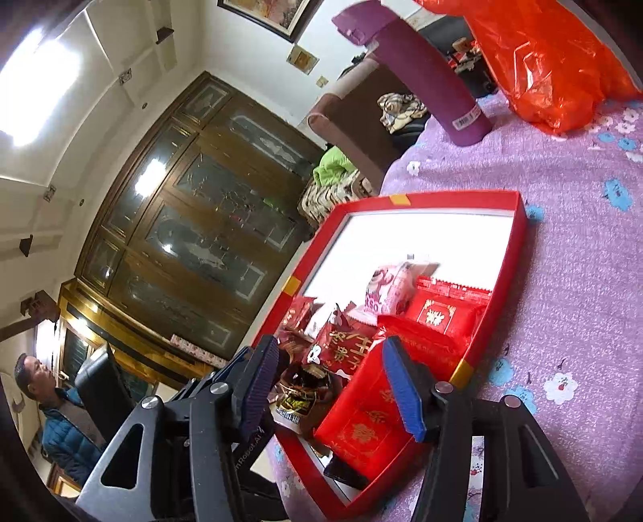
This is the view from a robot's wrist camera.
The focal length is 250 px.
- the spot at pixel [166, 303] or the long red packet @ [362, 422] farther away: the spot at pixel [166, 303]
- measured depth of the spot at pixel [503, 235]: 0.5 ft
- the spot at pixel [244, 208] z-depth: 9.4 ft
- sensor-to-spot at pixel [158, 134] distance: 7.2 ft
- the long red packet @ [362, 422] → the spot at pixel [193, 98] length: 12.1 ft
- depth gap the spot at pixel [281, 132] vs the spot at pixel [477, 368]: 8.9 ft
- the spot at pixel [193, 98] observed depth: 7.4 ft
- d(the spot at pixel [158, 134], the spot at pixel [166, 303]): 7.2 ft
